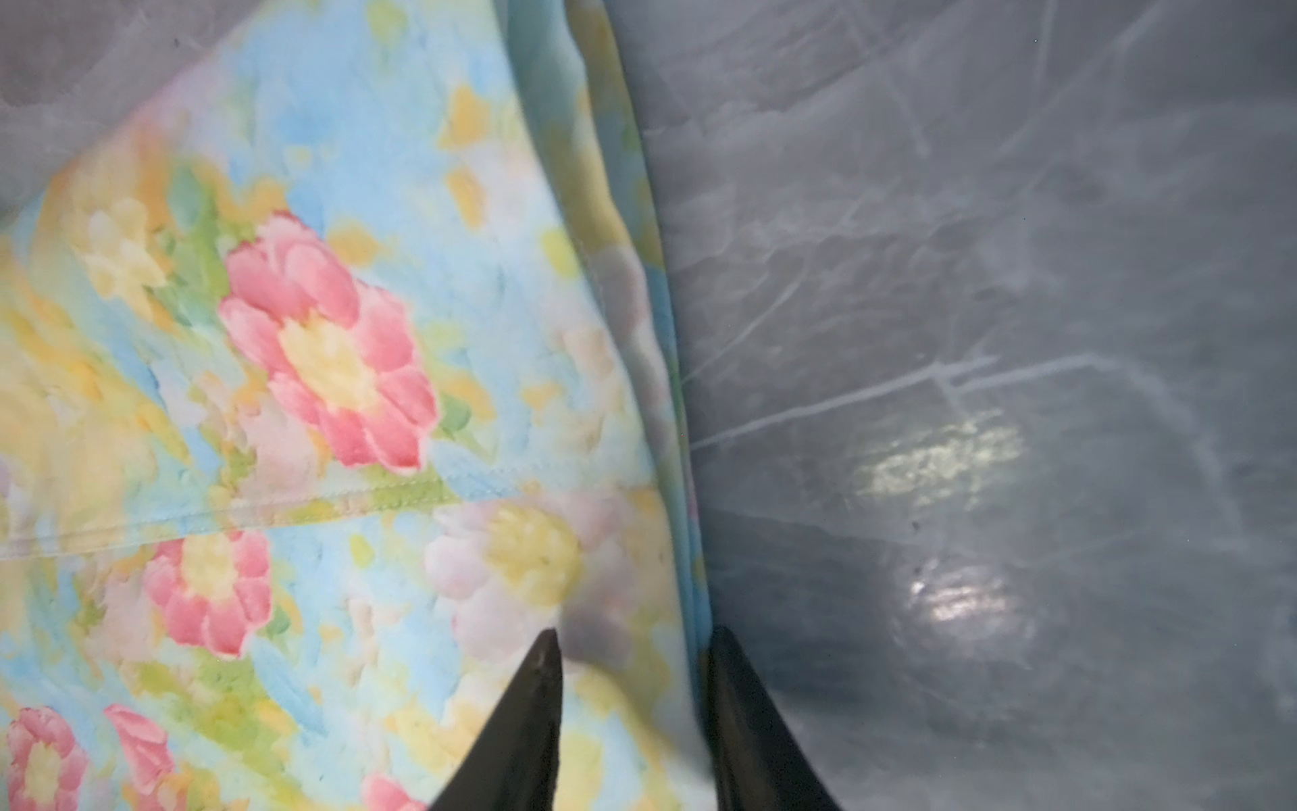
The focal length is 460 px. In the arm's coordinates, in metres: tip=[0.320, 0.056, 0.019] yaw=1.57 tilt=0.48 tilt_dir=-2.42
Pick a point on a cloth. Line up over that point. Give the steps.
Cloth: at (344, 463)
Going straight down, the gripper lands at: (639, 629)
Error right in the image ≈ -0.070 m
Error up in the image ≈ 0.033 m
Image right, in the arm's axes = (cos(yaw), sin(yaw)) = (cos(1.57), sin(1.57)) = (0.001, 1.000)
Image up, in the arm's axes = (-sin(yaw), cos(yaw)) = (-1.000, 0.001)
Move = error right * image right + error up * image up = -0.070 * (0.001, 1.000) + 0.033 * (-1.000, 0.001) = (-0.033, -0.070) m
Goal = tip + move = (0.320, 0.056) + (-0.033, -0.070) = (0.287, -0.014) m
Distance to move = sqrt((-0.033)^2 + (-0.070)^2) = 0.077 m
Lined up to begin with (within 0.02 m)? 0.077 >= 0.02, so no
